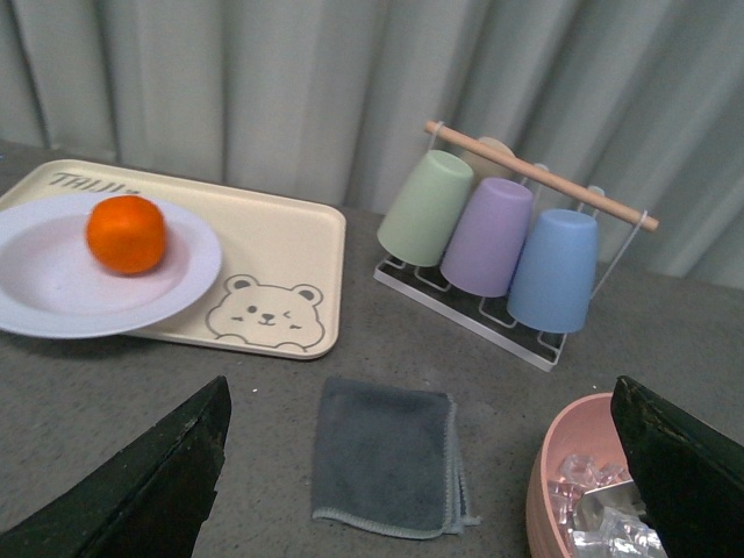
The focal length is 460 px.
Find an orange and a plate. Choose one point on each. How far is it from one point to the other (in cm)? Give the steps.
Orange: pixel (126, 233), depth ≈ 43.1 cm
Plate: pixel (47, 292), depth ≈ 43.7 cm
Offset in the image plane ≈ 9.7 cm
Depth offset = 43.7 - 43.1 = 0.6 cm
Total distance = sqrt(offset in the image plane^2 + depth offset^2) = sqrt(9.7^2 + 0.6^2) = 9.7 cm
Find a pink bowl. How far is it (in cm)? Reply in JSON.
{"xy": [581, 489], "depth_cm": 34.4}
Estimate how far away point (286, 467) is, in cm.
35.8
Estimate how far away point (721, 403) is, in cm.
53.5
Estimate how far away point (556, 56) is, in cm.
57.7
